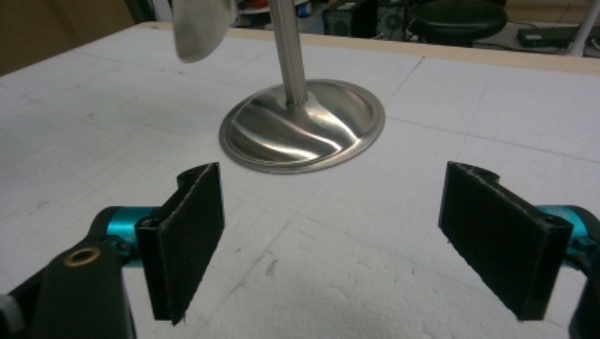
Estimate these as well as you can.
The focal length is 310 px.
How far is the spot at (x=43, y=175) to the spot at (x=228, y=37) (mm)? 329 mm
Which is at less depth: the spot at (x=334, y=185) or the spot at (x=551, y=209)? the spot at (x=551, y=209)
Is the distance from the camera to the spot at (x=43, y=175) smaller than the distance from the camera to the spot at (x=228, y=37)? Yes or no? yes
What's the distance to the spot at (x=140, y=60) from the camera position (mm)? 470 mm
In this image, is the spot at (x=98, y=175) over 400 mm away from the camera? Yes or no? no
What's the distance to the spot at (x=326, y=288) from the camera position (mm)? 154 mm
